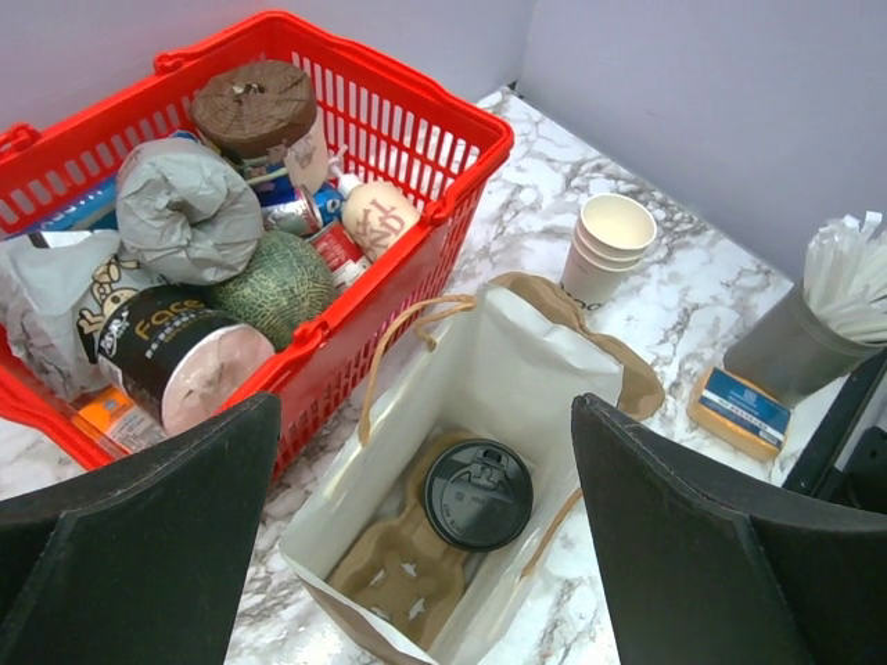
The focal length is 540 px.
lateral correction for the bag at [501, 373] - Right
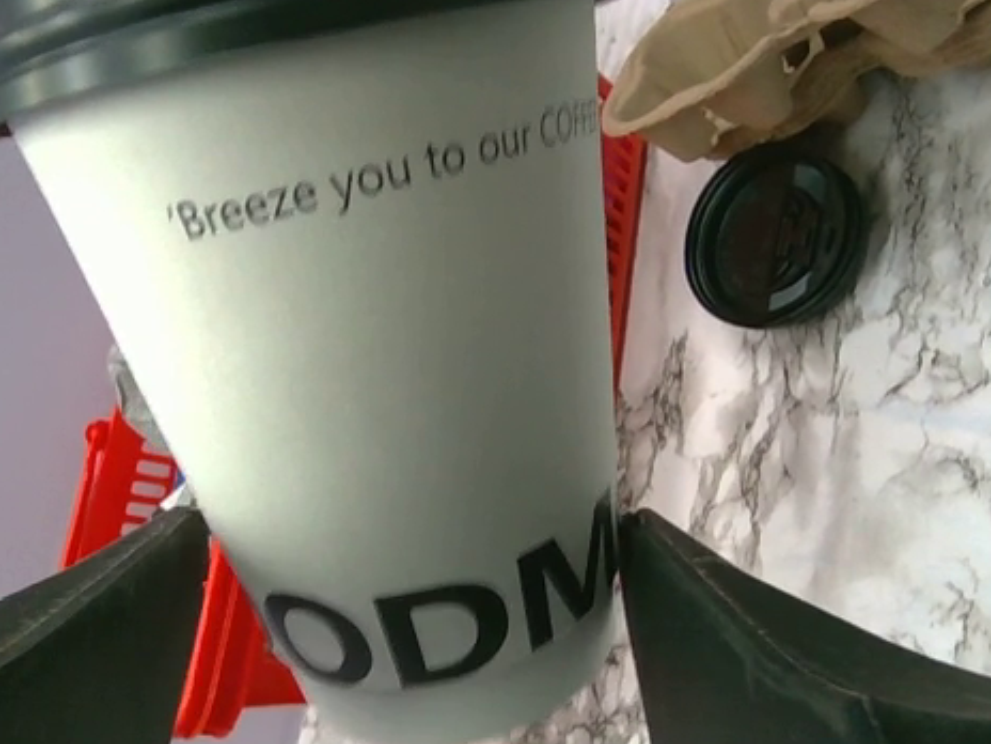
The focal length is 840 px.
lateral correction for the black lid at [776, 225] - Right
